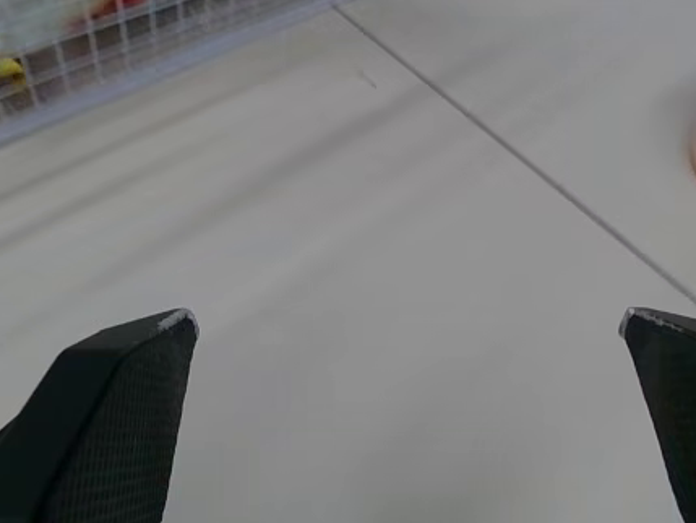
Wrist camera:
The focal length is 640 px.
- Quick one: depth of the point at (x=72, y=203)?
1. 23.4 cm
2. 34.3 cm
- 1.
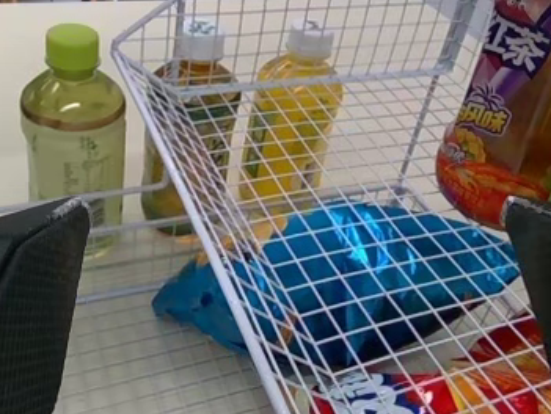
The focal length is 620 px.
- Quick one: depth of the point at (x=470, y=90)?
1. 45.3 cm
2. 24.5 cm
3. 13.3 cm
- 2.
